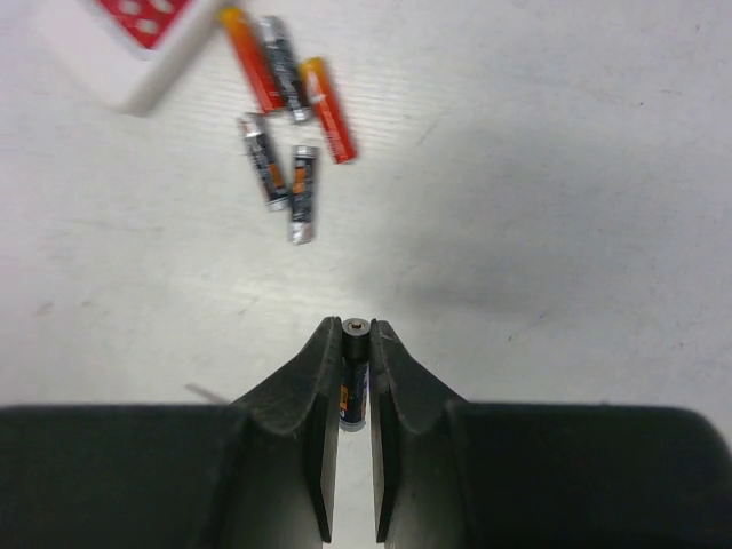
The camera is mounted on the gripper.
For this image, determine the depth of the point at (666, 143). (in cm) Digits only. 18.2
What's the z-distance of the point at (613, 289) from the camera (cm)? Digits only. 20.0
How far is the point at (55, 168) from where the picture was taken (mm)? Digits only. 213
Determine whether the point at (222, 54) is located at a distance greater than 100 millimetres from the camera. Yes.
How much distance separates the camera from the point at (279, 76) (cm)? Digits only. 18.3
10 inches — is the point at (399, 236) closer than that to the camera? Yes.
